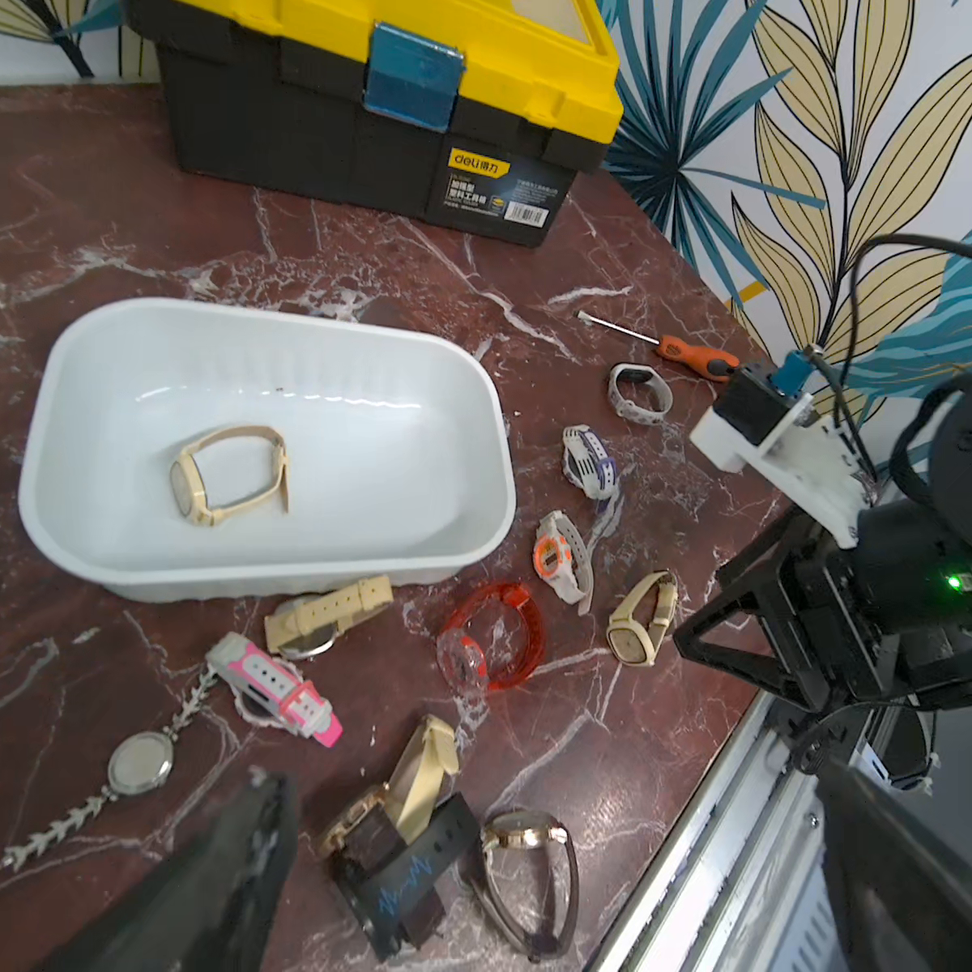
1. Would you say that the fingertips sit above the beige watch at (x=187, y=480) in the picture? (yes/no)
No.
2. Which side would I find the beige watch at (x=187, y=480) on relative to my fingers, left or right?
Left, I think.
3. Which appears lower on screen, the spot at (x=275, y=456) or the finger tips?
In the image, the finger tips appear lower than the spot at (x=275, y=456).
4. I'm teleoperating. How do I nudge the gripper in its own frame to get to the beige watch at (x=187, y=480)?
It's 8.2 inches left, 2.0 inches down and 8.4 inches forward.
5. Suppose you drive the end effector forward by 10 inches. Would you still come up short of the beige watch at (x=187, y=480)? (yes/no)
No
